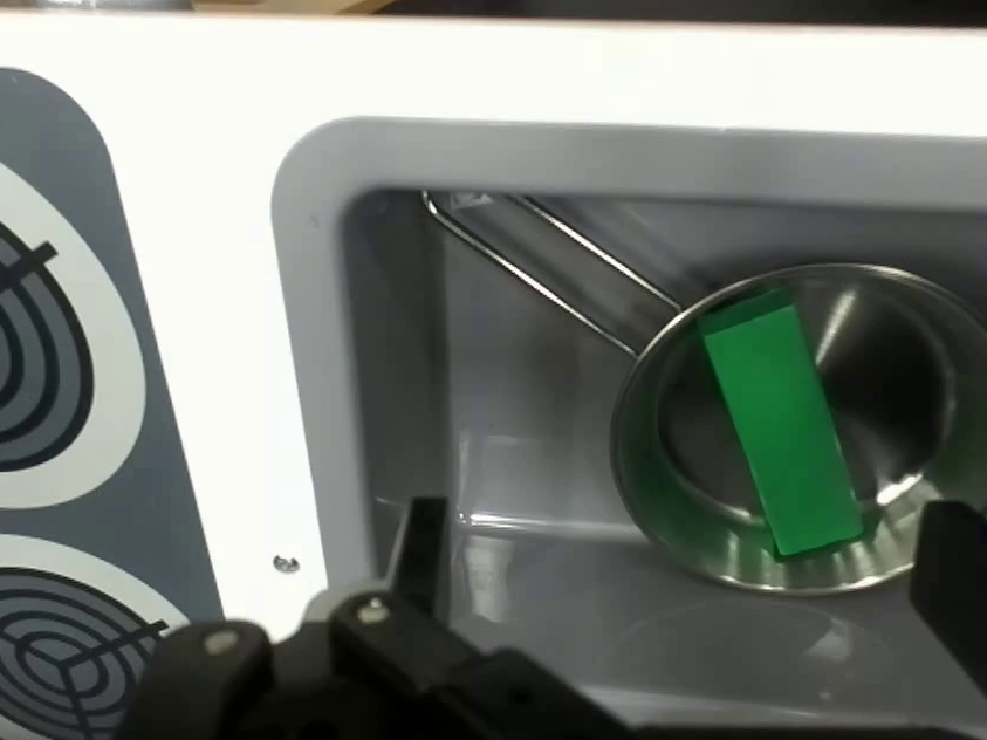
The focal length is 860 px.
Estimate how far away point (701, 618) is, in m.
0.296
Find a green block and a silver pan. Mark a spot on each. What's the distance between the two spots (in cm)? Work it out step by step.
Green block: pixel (783, 427), depth ≈ 27.1 cm
Silver pan: pixel (897, 386), depth ≈ 27.1 cm
Difference in the image plane ≈ 3.8 cm
Depth difference = 27.1 - 27.1 = 0.0 cm
Straight-line distance = sqrt(difference in the image plane^2 + depth difference^2) = sqrt(3.8^2 + 0.0^2) = 3.8 cm
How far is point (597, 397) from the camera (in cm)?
29.4
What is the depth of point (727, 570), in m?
0.296
